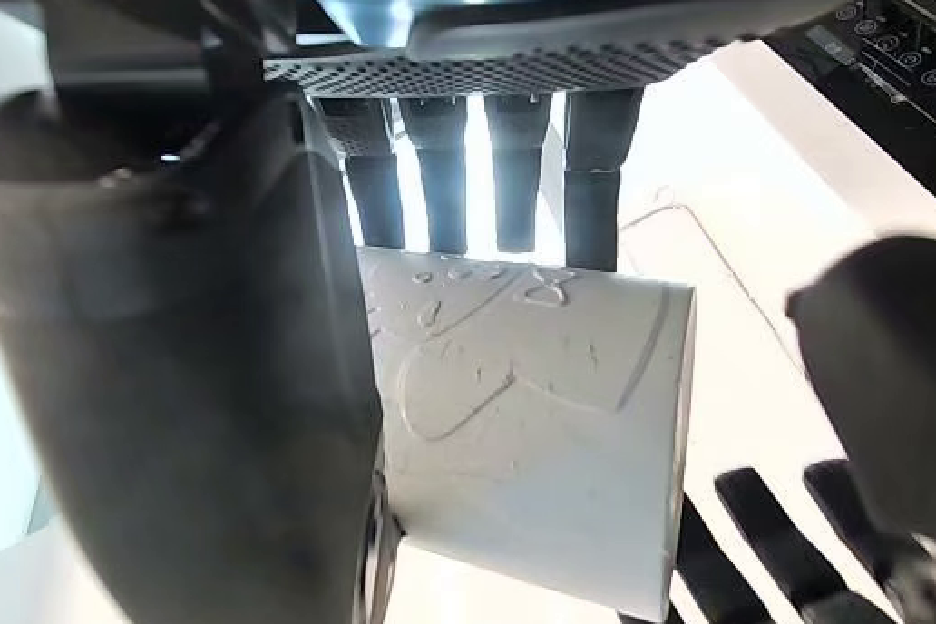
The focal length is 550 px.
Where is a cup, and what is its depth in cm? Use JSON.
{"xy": [525, 427], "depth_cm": 9.4}
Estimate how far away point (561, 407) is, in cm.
9.4
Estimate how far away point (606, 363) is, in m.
0.096
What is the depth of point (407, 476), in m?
0.097
